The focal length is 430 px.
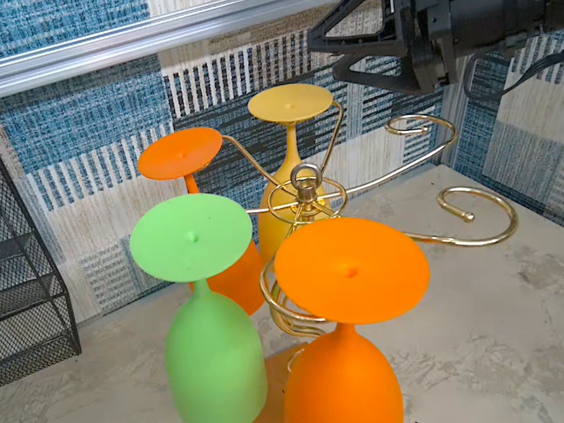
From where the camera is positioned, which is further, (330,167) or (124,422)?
(330,167)

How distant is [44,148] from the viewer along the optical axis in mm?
540

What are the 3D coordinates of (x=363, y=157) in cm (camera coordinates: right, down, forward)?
(15.3, -9.5, 88.1)

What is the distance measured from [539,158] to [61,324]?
2.794 feet

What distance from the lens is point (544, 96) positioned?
791 mm

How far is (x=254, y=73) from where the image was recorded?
67.3cm

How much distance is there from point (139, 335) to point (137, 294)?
0.095 meters

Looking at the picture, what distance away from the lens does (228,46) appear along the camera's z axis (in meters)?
0.629

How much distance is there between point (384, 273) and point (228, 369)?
13.9 centimetres

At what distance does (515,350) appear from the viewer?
59.0cm

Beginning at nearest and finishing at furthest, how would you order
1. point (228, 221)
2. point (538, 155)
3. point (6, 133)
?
point (228, 221) < point (6, 133) < point (538, 155)

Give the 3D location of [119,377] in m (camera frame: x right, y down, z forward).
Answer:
(-0.236, 0.225, 0.572)

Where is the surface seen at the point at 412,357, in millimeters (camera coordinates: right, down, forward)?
(170, 186, 584)

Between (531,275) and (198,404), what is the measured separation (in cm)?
58.3

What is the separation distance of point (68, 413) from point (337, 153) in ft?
2.013

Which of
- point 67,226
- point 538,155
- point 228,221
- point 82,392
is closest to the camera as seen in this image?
point 228,221

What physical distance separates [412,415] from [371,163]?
496 millimetres

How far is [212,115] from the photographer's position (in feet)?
2.172

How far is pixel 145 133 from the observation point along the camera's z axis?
2.007 ft

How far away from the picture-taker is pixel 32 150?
53.3cm

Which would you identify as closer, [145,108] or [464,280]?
[145,108]

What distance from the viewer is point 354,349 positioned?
0.838ft
